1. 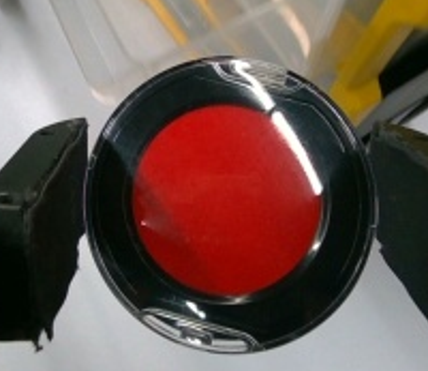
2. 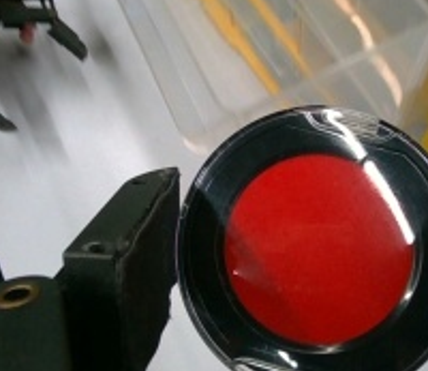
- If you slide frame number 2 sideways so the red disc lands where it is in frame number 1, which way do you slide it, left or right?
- left
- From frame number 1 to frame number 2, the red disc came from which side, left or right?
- left
